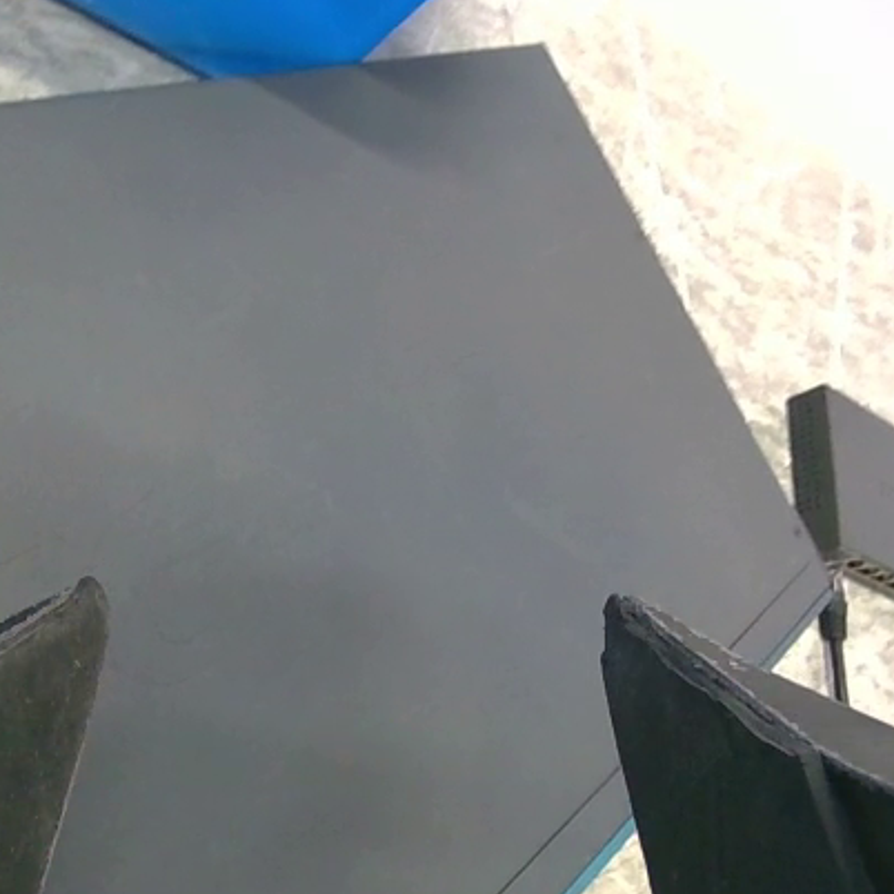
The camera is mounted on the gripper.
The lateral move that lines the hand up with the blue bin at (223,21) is 5.5 centimeters left.
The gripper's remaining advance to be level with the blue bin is 24.6 centimeters.
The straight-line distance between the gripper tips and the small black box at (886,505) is 44.7 centimeters.
